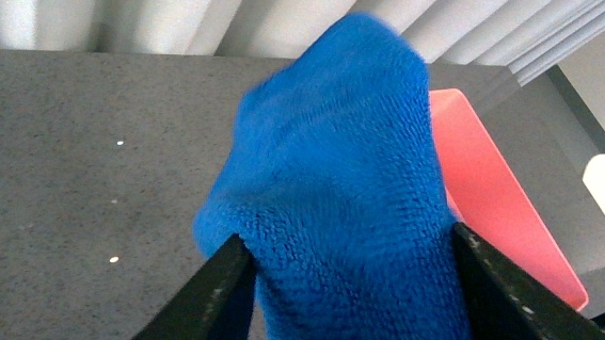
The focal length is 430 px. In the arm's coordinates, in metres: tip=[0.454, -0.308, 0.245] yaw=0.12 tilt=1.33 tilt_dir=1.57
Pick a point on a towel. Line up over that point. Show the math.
Towel: pixel (339, 208)
Spot straight below the gripper: (344, 238)
Gap right in the picture ~ -0.004 m
Gap up in the picture ~ 0.006 m
Picture right, in the arm's axes = (cos(yaw), sin(yaw)) = (cos(0.12), sin(0.12)) = (0.993, 0.120)
Picture up, in the arm's axes = (-sin(yaw), cos(yaw)) = (-0.120, 0.993)
Move = gap right * picture right + gap up * picture up = -0.004 * (0.993, 0.120) + 0.006 * (-0.120, 0.993) = (-0.005, 0.005) m
Goal = tip + move = (0.454, -0.308) + (-0.005, 0.005) = (0.449, -0.303) m
Distance to move = sqrt((-0.005)**2 + 0.005**2) = 0.007 m
Lined up before moving (within 0.02 m)? 0.007 < 0.02, so yes
